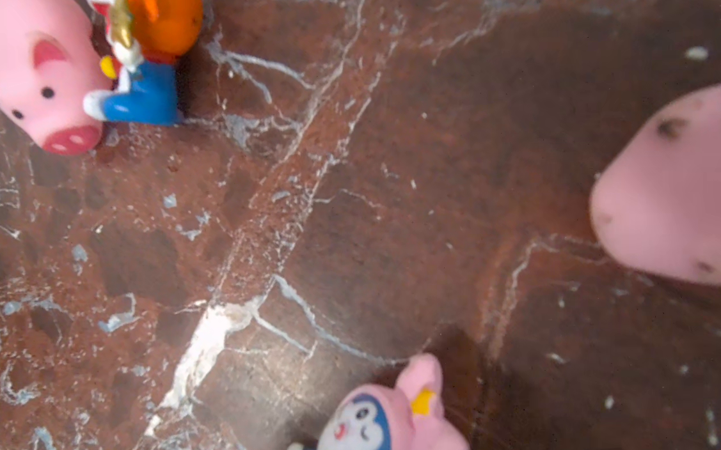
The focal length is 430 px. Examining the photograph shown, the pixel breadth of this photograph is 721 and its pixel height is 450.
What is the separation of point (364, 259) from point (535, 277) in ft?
0.132

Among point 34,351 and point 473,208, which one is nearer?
point 473,208

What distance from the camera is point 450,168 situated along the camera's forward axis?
0.110 m

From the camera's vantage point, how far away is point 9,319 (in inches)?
5.41

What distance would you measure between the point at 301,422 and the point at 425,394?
0.043 meters

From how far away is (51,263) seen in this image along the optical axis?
5.33 inches

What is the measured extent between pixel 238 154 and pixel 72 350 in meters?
0.082

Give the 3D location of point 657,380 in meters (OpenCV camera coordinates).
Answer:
(0.063, 0.031, 0.096)

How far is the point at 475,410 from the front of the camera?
0.103 meters

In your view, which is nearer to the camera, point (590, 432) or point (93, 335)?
point (590, 432)

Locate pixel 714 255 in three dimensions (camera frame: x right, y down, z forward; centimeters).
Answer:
(5.8, 0.5, 7.7)

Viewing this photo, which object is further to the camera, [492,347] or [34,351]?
[34,351]

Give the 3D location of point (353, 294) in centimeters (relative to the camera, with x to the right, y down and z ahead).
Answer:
(-0.2, 1.8, 11.2)

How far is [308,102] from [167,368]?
83 millimetres

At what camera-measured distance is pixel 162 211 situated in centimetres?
12.7

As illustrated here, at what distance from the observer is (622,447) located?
0.096 m

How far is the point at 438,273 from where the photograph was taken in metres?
0.108

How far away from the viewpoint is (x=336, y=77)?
119 mm

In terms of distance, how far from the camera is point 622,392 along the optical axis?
9.7 centimetres

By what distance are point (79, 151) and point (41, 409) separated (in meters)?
0.082
